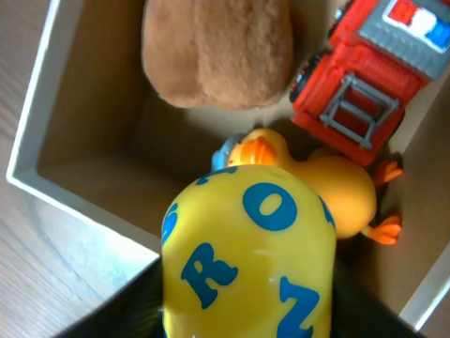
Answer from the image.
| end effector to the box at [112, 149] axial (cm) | 12.1 |
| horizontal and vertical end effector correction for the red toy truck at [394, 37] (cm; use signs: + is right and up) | 6.3, 6.8 |
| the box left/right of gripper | left |
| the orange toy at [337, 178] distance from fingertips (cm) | 9.5 |
